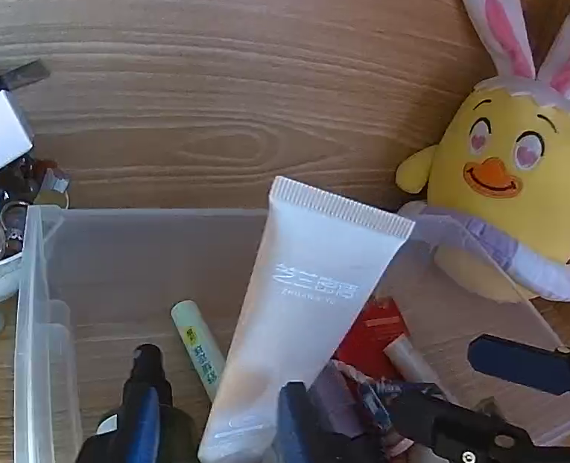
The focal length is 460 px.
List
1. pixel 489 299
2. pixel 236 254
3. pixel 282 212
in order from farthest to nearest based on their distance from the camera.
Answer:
pixel 489 299 → pixel 236 254 → pixel 282 212

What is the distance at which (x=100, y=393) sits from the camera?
201mm

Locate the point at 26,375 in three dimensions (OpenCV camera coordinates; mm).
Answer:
(-77, 42, 117)

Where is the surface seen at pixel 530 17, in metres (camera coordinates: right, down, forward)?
(0.243, -0.211, 0.364)

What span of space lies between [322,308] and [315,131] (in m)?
0.257

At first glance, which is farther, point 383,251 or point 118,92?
point 118,92

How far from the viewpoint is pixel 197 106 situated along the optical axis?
29.9 cm

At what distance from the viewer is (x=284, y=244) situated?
111 mm

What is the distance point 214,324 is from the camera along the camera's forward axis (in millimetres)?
256

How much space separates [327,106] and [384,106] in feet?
0.183

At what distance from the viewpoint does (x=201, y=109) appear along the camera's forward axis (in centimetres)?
30.2

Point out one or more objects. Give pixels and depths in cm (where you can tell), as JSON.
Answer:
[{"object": "white tube", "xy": [293, 321], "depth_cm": 12.0}, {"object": "clear plastic bin", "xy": [29, 321]}]

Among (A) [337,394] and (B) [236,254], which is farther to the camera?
(B) [236,254]

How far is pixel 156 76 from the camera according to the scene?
0.901 ft

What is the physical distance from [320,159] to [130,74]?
0.554 ft

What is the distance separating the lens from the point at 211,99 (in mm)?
301

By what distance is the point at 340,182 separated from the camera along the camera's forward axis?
15.58 inches

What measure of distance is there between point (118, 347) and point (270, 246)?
154 millimetres
